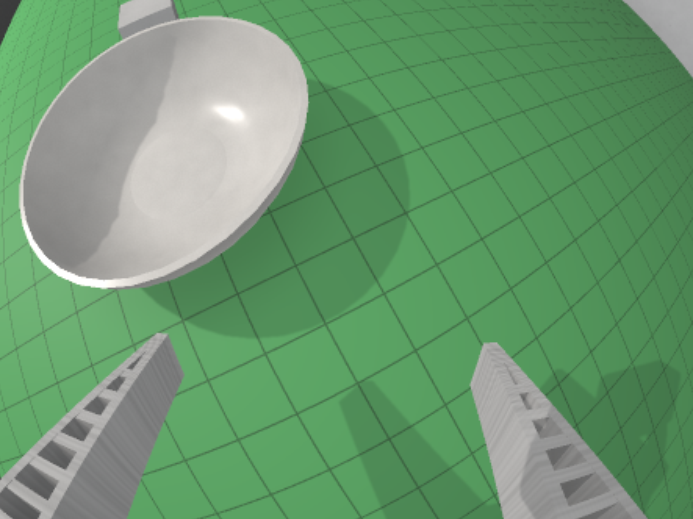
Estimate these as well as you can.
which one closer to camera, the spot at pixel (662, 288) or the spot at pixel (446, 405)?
the spot at pixel (446, 405)
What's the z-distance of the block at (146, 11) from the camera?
15.9 cm
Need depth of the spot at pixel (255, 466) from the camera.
13.4 cm
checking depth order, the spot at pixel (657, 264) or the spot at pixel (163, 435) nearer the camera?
the spot at pixel (163, 435)
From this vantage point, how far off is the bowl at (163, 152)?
17.0 cm
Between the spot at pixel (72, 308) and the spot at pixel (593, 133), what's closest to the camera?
the spot at pixel (72, 308)
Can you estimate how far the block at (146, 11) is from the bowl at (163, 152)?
11.4 cm
